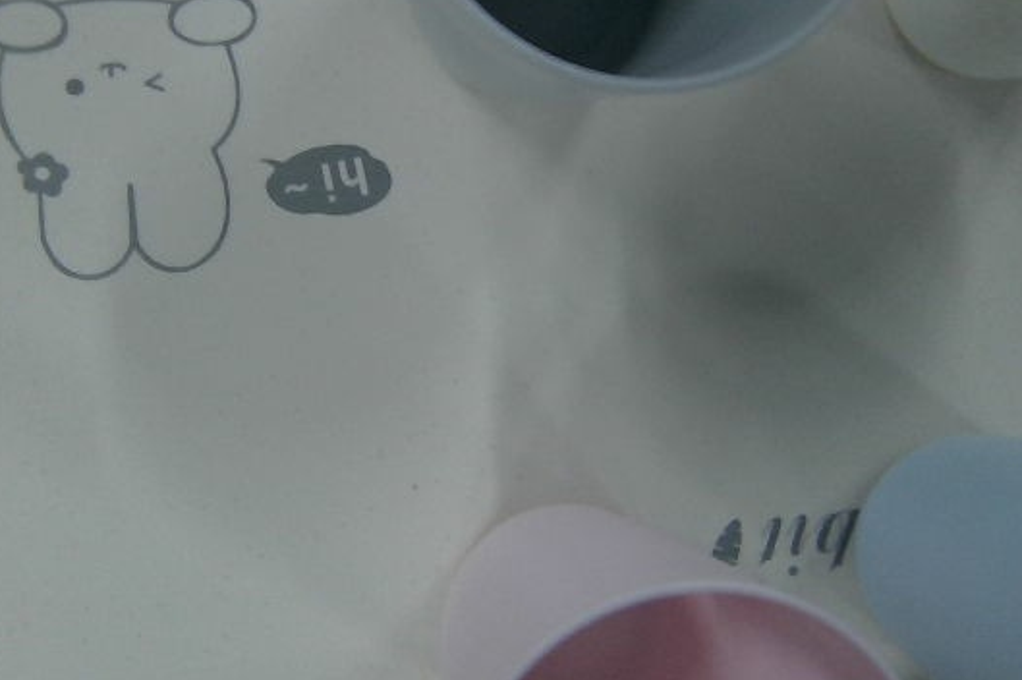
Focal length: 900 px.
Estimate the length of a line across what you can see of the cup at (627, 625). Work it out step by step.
Real size ≈ 8.0 cm
Endpoints: (445, 625), (839, 625)
Apparent size = 839 - 445 = 394 px
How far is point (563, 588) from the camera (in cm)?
15.9
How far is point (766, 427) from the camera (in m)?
0.22
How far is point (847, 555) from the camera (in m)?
0.22
